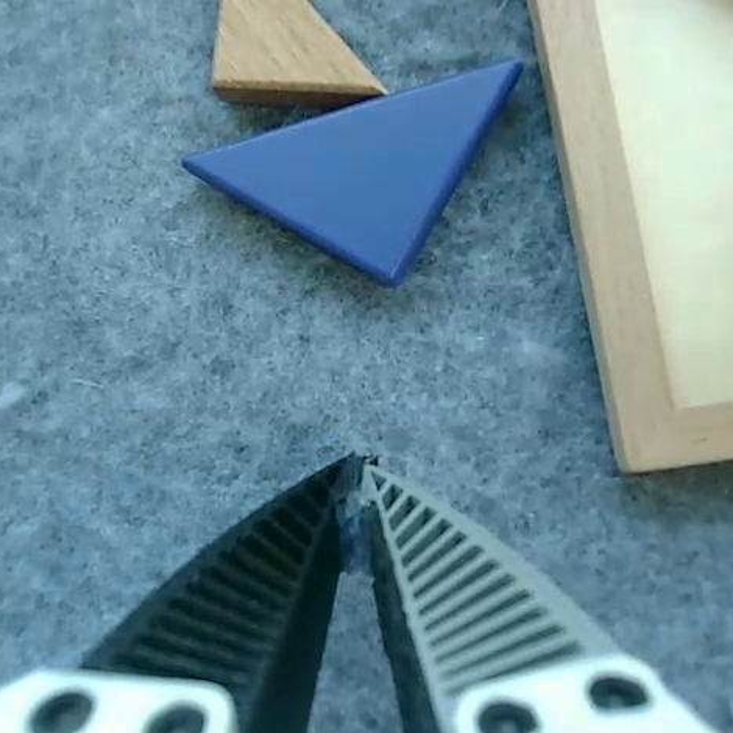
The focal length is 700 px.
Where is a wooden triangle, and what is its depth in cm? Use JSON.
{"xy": [281, 47], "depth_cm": 13.2}
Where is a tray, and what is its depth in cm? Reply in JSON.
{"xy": [623, 312], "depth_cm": 12.3}
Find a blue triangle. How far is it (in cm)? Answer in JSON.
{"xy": [365, 173], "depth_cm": 12.7}
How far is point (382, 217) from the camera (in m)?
0.13
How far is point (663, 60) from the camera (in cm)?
12.8
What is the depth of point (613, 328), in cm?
12.3
